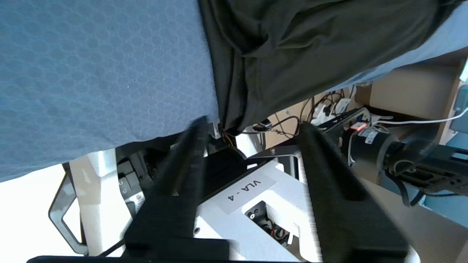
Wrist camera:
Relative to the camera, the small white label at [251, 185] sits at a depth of 15.1 inches.
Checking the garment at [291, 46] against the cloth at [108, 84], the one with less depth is the cloth.
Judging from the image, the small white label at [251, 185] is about 3.7 inches long.
